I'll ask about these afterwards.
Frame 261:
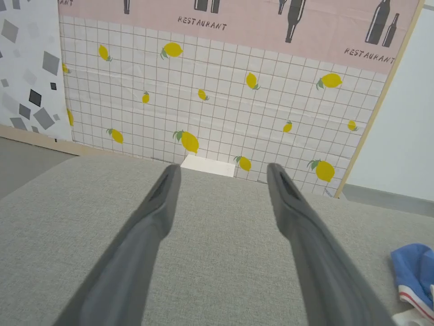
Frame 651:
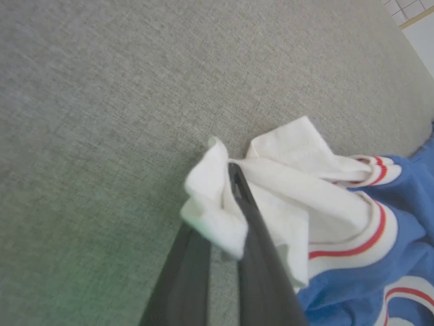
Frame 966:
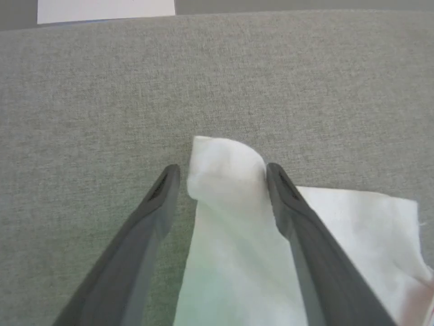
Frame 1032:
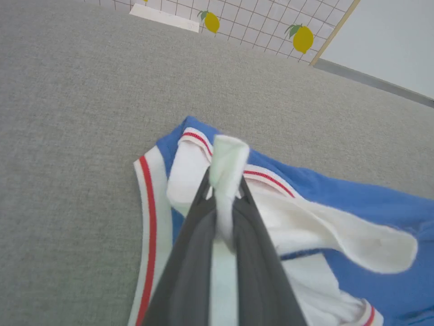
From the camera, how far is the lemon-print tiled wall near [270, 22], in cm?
74.4 cm
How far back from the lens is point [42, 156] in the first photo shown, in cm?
107.9 cm
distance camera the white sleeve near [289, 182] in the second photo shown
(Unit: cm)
10.2 cm
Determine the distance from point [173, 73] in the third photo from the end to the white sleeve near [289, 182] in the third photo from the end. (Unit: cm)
7.4 cm
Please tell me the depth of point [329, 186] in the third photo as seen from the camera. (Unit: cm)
12.2 cm
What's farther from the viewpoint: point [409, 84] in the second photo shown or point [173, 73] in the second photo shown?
Point [409, 84] in the second photo shown
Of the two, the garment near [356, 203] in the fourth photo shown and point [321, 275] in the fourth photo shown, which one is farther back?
The garment near [356, 203] in the fourth photo shown
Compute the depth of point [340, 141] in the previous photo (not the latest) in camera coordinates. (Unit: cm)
12.6 cm
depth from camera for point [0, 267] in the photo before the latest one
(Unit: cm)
10.3 cm
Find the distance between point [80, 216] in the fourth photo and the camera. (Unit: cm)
14.0 cm
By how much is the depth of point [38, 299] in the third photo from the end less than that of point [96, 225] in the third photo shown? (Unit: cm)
3.2 cm
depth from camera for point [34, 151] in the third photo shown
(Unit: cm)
11.0 cm
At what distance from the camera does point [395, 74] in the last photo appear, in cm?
111.8 cm
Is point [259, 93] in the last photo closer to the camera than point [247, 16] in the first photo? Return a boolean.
True
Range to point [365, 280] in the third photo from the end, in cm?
11.2 cm
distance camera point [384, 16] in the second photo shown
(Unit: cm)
24.0 cm
